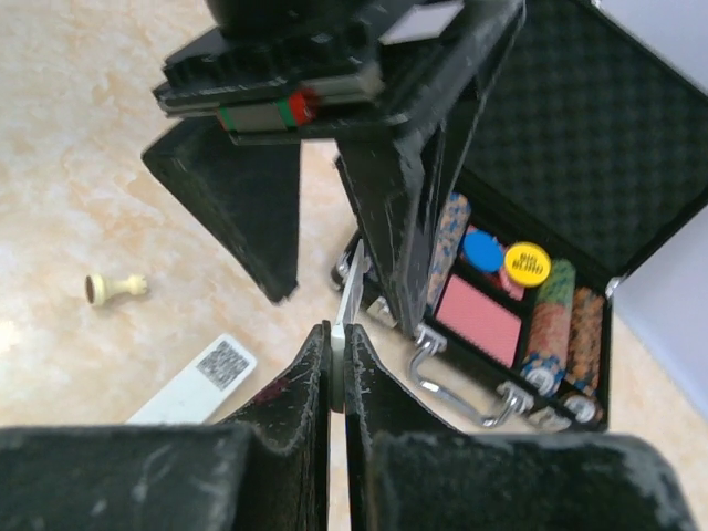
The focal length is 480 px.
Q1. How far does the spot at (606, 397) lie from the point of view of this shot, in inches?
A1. About 18.4 in.

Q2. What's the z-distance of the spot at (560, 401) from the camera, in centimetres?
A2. Its depth is about 47.0 cm.

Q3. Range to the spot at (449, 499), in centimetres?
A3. Roughly 3.2 cm from the viewpoint.

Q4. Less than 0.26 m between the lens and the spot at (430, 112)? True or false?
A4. true

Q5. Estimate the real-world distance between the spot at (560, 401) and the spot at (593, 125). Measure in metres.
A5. Roughly 0.291 m in a straight line.

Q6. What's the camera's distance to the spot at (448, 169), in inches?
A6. Estimated at 6.6 in.

